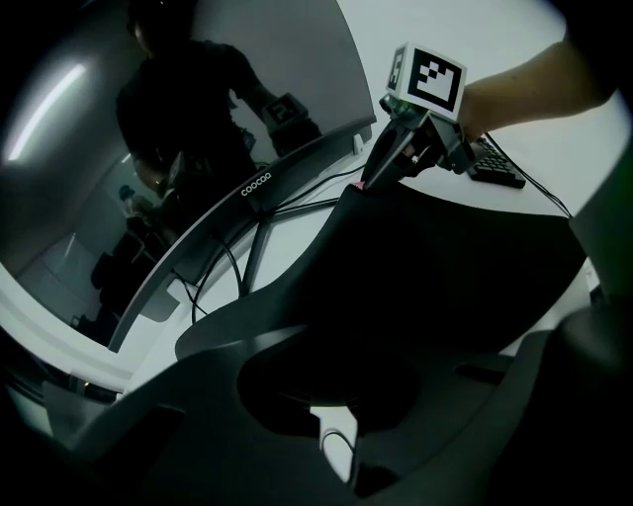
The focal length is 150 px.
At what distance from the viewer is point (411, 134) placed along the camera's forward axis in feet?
0.40

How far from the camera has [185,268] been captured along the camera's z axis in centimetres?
21.6

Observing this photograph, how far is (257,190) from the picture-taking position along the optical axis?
0.554 ft

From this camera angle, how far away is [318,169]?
356mm

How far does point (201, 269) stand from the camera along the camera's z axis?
9.57 inches

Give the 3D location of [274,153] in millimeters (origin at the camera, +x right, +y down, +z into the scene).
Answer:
(-55, -123, 162)

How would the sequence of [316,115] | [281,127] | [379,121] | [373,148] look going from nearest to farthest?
[281,127], [316,115], [373,148], [379,121]

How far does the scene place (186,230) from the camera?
0.421 feet

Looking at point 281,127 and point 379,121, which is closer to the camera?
point 281,127

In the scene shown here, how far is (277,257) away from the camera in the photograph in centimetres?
23.2

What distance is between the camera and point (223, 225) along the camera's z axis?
242 mm

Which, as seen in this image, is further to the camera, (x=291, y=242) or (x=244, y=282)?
(x=291, y=242)

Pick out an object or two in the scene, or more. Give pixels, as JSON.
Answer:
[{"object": "black mat", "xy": [435, 266]}]

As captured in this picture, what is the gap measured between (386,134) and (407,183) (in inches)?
4.48

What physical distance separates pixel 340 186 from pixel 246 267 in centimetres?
25.0

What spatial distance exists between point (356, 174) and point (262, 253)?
0.27m

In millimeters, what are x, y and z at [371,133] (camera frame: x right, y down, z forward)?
(192, -435, 448)

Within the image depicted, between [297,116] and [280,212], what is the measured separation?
16.9 cm
